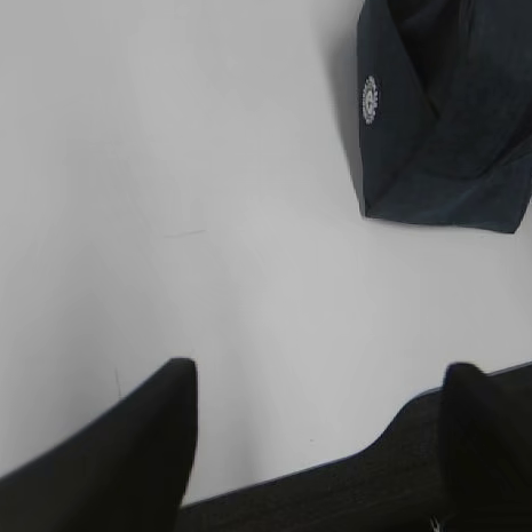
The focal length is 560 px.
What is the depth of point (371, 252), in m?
0.44
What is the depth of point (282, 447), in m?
0.37
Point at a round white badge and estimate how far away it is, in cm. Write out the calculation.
Location: (370, 96)
Endpoints: (370, 76), (370, 124)
Size in the image = 124 - 76 = 48 px
Real size ~ 3.5 cm
Depth = focal length * real size / size in the image = 560 * 3.5 / 48 = 40.8 cm
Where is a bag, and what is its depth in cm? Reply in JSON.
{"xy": [478, 73], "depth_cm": 30.6}
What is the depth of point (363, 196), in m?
0.46
